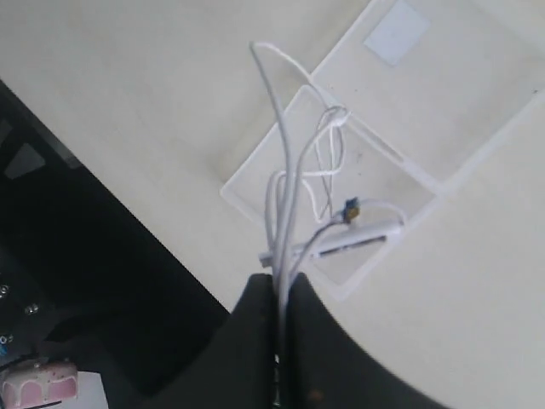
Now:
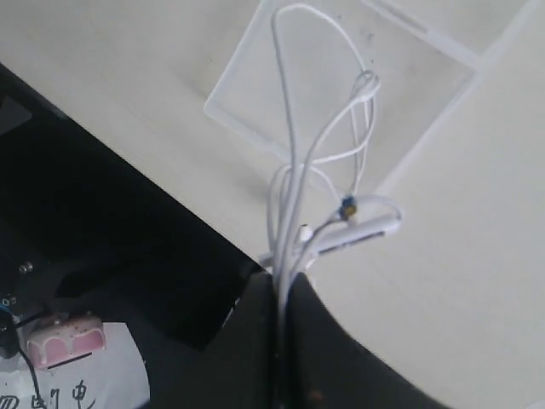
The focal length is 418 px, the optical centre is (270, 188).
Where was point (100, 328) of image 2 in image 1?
[75, 376]
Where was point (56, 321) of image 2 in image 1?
[36, 365]
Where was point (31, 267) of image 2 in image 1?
[36, 308]
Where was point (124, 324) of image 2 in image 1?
[99, 374]
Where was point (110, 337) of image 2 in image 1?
[82, 387]
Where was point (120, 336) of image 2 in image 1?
[92, 386]
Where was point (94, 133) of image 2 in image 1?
[117, 196]
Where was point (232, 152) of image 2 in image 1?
[237, 229]
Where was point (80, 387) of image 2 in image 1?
out of view
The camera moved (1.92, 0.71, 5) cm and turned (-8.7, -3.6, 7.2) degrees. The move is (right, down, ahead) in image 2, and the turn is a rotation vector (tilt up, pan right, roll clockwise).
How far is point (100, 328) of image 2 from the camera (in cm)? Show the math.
Match in image 1: (75, 376)
Lens distortion: small
With the camera's turn undone = (75, 376) rotated by (8.7, 3.6, -7.2) degrees = (135, 320)
Parallax in x = 135 - 100 = 35 px
Pixels from centre = 135 - 270 = -135 px
Depth = (focal length · move right - pixels from centre · move ahead) / parallax = (418 · 1.92 - (-135) · 5) / 35 = (802.56 - (-675)) / 35 = 1477.56 / 35 = 42.2 cm
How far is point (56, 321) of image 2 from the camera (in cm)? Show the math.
Match in image 1: (36, 365)
Lens distortion: small
With the camera's turn undone = (36, 365) rotated by (8.7, 3.6, -7.2) degrees = (99, 314)
Parallax in x = 99 - 56 = 43 px
Pixels from centre = 99 - 270 = -171 px
Depth = (focal length · move right - pixels from centre · move ahead) / parallax = (418 · 1.92 - (-171) · 5) / 43 = (802.56 - (-855)) / 43 = 1657.56 / 43 = 38.5 cm
